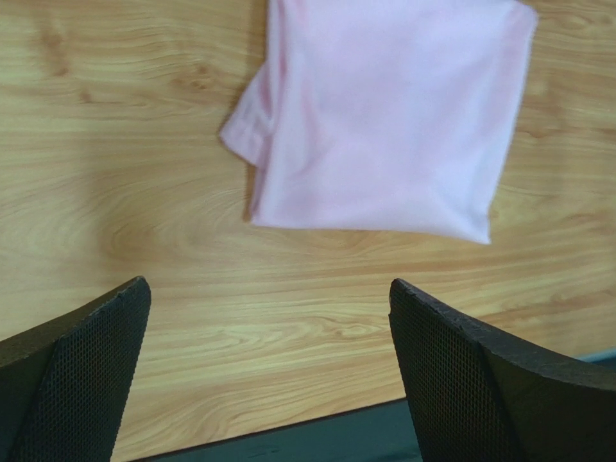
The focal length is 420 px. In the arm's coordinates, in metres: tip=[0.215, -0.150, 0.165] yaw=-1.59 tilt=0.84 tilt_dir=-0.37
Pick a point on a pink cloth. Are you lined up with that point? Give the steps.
Pink cloth: at (371, 124)
Spot straight below the gripper: (190, 239)
Error right in the picture ≈ 0.127 m
Error up in the picture ≈ 0.084 m
Picture right, in the arm's axes = (cos(yaw), sin(yaw)) = (cos(-1.59), sin(-1.59)) = (-0.019, -1.000)
Picture up, in the arm's axes = (-sin(yaw), cos(yaw)) = (1.000, -0.019)
Move = error right × picture right + error up × picture up = 0.127 × (-0.019, -1.000) + 0.084 × (1.000, -0.019) = (0.082, -0.129) m
New position = tip + move = (0.215, -0.150) + (0.082, -0.129) = (0.297, -0.279) m
Length of the move = √(0.082² + (-0.129)²) = 0.153 m
Lined up (within 0.02 m)? 0.153 ≥ 0.02, so no
